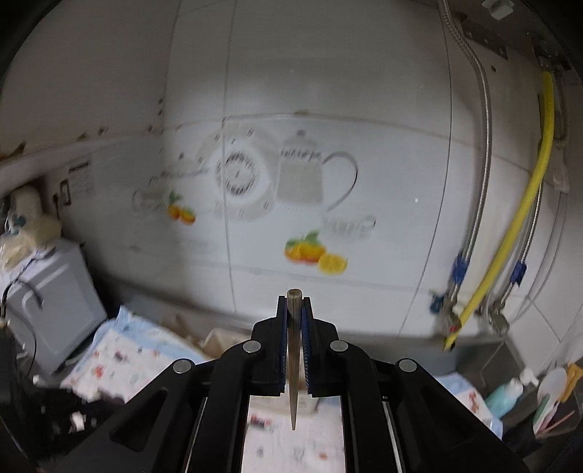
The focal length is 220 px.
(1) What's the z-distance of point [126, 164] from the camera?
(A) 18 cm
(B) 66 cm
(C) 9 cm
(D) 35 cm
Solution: (D)
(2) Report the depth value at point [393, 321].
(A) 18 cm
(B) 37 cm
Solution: (B)
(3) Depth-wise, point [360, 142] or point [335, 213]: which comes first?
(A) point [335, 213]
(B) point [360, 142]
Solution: (B)
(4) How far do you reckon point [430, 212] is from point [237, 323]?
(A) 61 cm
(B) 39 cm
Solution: (B)
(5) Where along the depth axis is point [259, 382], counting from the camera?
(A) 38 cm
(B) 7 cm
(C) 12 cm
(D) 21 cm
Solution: (B)
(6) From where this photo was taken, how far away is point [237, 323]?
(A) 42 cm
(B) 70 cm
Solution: (A)
